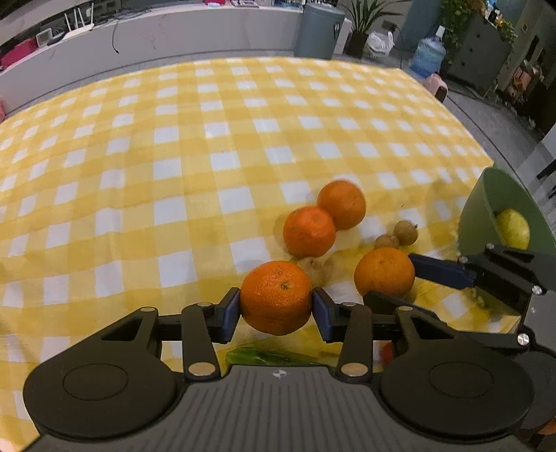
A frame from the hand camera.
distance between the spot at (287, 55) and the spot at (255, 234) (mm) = 1644
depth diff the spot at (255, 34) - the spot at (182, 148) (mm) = 1011
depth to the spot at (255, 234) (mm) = 228
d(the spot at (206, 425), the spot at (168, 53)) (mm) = 1710
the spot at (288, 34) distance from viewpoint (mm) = 1337
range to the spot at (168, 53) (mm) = 1174
